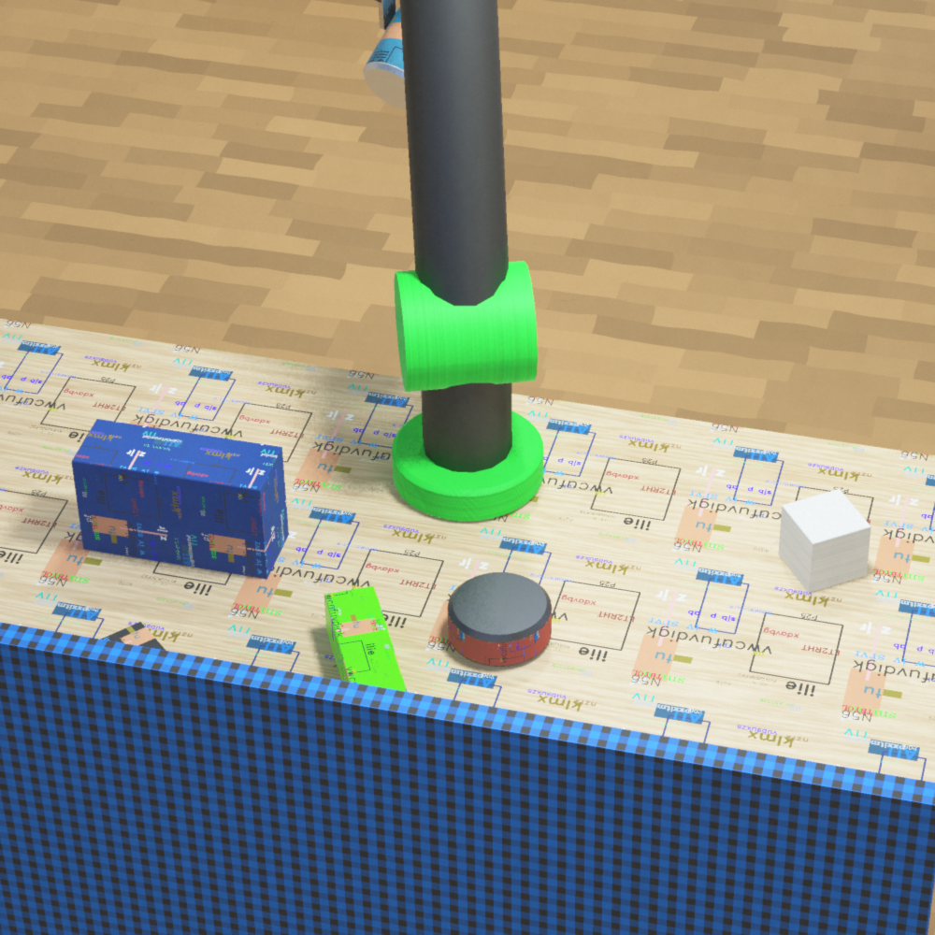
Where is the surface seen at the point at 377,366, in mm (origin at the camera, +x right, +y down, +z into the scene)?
(-122, -136, 3695)

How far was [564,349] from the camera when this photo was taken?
146.44 inches

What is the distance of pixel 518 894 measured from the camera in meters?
1.868

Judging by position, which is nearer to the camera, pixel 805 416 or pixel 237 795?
pixel 237 795

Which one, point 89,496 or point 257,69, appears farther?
point 257,69

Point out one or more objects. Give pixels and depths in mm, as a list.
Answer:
- box (181, 497): 2280 mm

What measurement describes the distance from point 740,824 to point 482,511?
639 mm

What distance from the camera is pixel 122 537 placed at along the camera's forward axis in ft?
7.631

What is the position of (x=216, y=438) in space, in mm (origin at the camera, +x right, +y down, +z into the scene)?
(-211, -24, 2306)

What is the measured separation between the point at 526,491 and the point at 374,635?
0.243 metres

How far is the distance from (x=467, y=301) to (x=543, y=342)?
1471 mm

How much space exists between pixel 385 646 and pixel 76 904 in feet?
1.112

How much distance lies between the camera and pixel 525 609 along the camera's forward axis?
7.302ft

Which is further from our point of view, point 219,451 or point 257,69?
point 257,69

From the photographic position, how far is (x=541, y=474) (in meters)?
2.395

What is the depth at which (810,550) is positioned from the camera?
89.05 inches

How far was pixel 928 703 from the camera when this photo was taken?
218.2 centimetres

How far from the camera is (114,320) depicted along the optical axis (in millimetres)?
3791
